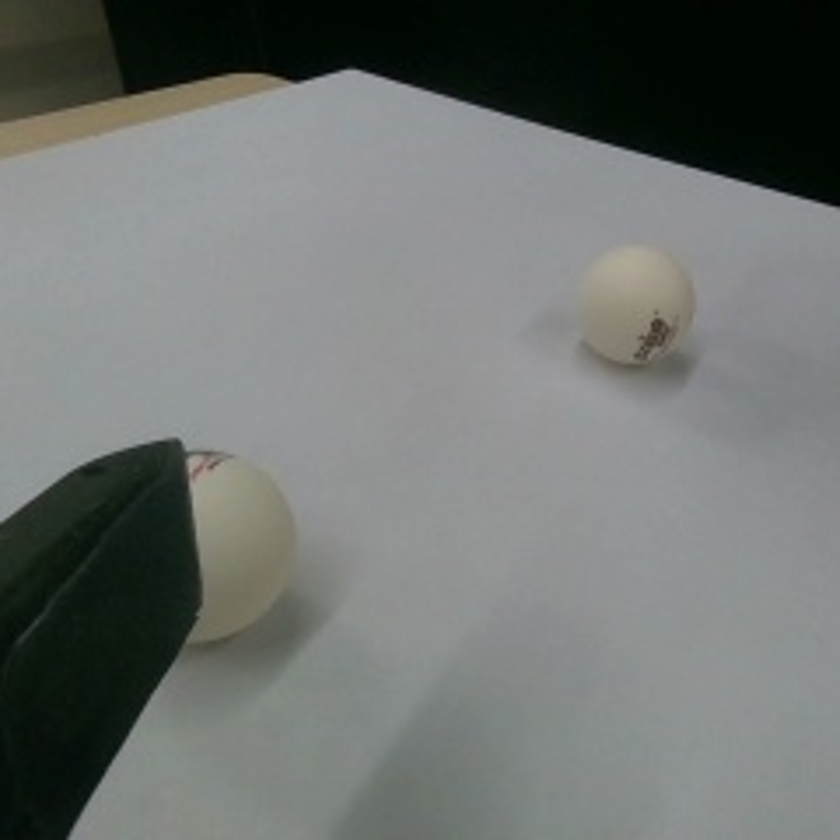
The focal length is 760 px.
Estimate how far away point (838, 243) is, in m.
0.368
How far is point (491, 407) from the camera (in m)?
0.240
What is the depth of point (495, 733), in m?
0.154
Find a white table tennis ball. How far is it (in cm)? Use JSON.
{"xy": [635, 285], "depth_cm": 24.0}
